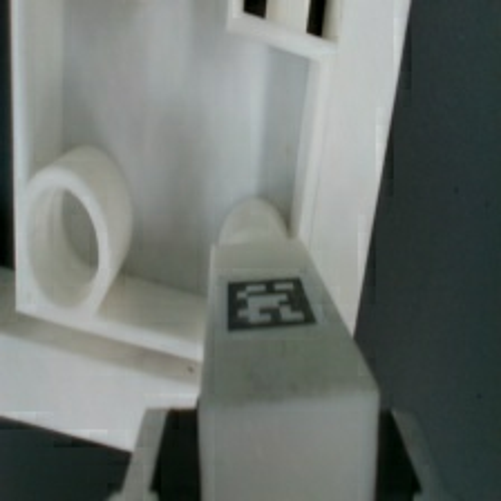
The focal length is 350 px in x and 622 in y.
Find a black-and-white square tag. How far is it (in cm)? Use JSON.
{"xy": [278, 300], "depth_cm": 8.5}
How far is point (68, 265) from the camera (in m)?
0.14
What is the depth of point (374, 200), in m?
0.12
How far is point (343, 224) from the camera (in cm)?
12.3
